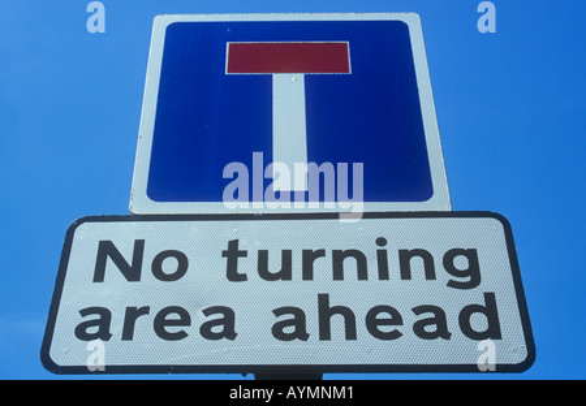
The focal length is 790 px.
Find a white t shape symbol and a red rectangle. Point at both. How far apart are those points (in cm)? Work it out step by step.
White t shape symbol: at (289, 89), depth ≈ 136.7 cm
Red rectangle: at (288, 57), depth ≈ 142.1 cm
Gap across the image ≈ 6.4 cm
Depth gap = 142.1 - 136.7 = 5.4 cm
Distance = sqrt(gap across the image^2 + depth gap^2) = sqrt(6.4^2 + 5.4^2) = 8.4 cm
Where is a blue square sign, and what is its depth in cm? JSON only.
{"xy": [287, 115], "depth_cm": 133.3}
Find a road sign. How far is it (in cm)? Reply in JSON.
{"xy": [288, 294], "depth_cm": 111.1}
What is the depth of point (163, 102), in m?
1.366
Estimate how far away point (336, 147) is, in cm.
129.6
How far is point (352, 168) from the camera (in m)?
1.274
